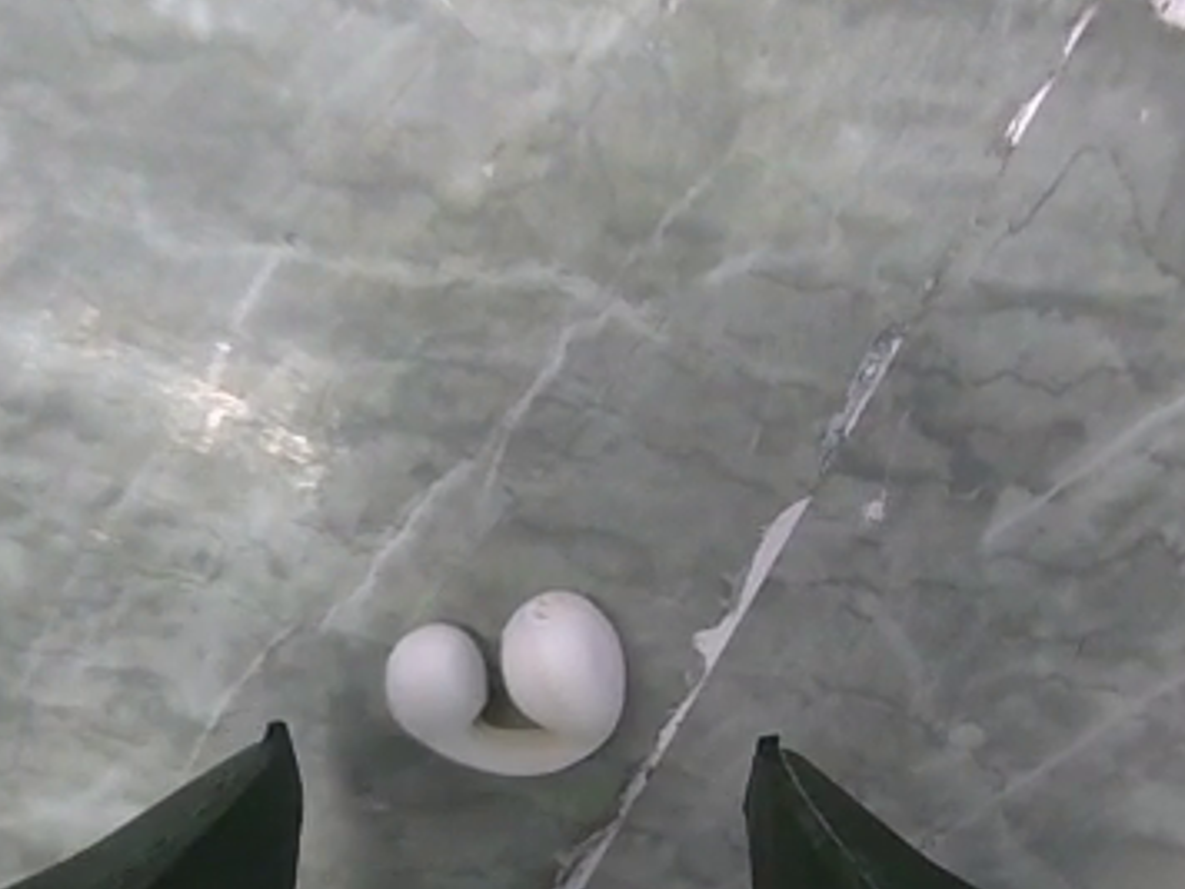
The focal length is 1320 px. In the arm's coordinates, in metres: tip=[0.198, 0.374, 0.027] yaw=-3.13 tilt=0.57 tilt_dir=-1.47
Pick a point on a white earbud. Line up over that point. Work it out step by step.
White earbud: at (564, 670)
Spot straight below the gripper: (527, 731)
Offset right in the picture ≈ 0.005 m
Offset up in the picture ≈ 0.009 m
Picture right, in the arm's axes = (cos(yaw), sin(yaw)) = (cos(-3.13), sin(-3.13)) = (-1.000, -0.012)
Picture up, in the arm's axes = (-sin(yaw), cos(yaw)) = (0.012, -1.000)
Move = offset right × picture right + offset up × picture up = 0.005 × (-1.000, -0.012) + 0.009 × (0.012, -1.000) = (-0.005, -0.009) m
Target = tip + move = (0.198, 0.374) + (-0.005, -0.009) = (0.193, 0.365) m
Length of the move = √((-0.005)² + (-0.009)²) = 0.010 m
Lined up before moving (within 0.02 m)? 0.010 < 0.02, so yes
